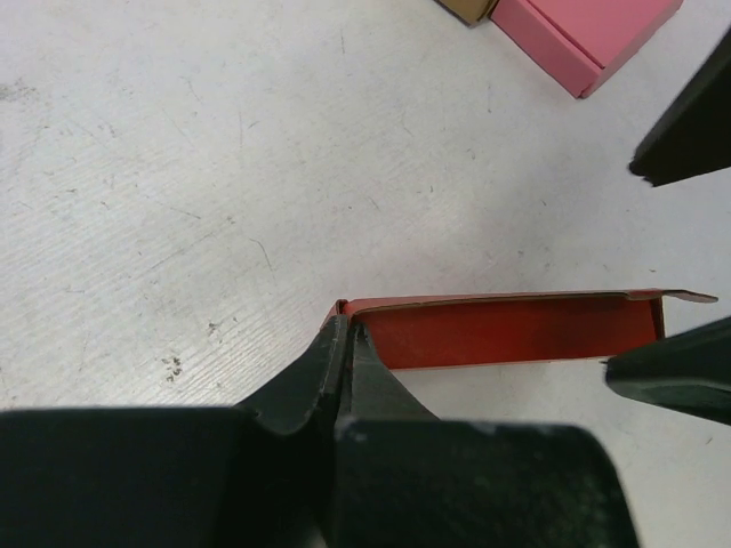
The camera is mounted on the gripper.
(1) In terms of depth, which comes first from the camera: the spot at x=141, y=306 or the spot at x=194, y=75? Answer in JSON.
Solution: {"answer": "spot at x=141, y=306"}
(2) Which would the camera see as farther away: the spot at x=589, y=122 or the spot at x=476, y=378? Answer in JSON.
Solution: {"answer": "spot at x=589, y=122"}
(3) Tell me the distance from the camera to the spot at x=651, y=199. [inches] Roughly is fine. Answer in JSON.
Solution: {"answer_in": 11}
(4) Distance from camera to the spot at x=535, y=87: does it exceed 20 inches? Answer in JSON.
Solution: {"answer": false}
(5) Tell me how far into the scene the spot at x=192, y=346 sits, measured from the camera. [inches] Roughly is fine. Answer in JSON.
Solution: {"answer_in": 9}
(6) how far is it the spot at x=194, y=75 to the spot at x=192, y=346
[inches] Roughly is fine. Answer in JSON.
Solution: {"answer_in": 6}
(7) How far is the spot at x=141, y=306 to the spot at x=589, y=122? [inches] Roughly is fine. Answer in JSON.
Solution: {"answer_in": 12}
